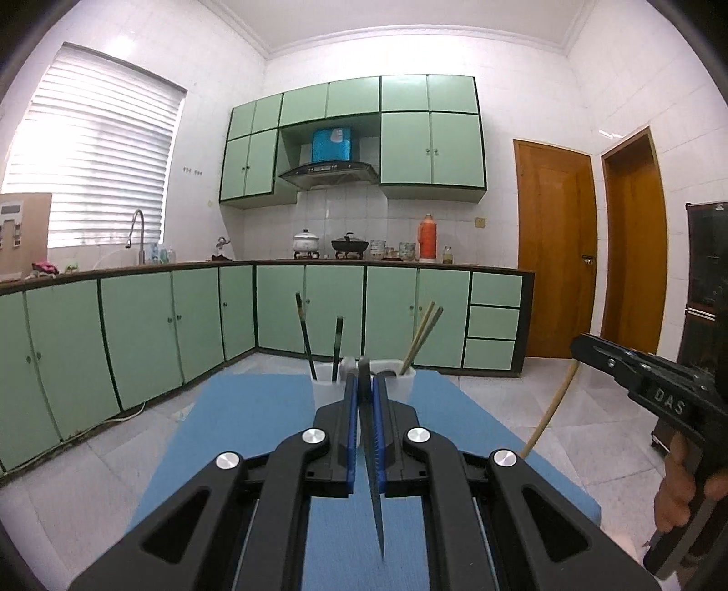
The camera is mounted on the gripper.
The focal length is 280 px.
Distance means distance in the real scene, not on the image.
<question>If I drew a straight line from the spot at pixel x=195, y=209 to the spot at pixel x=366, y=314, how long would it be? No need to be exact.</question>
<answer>172 cm.</answer>
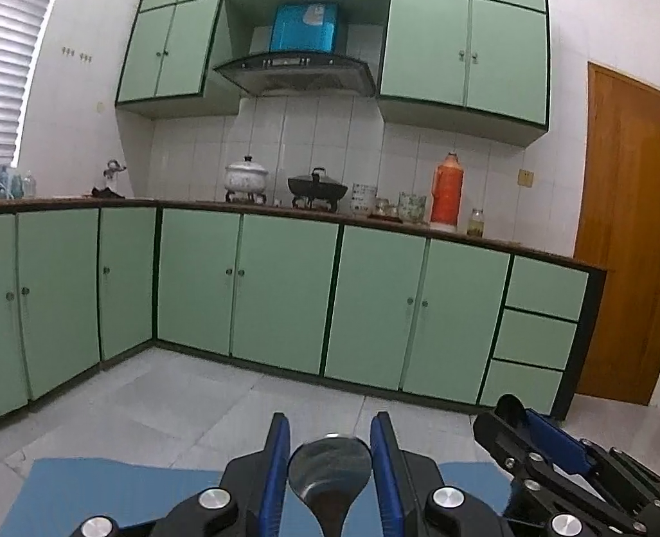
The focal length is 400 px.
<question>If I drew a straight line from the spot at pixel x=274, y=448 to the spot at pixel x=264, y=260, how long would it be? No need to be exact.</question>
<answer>168 cm.</answer>
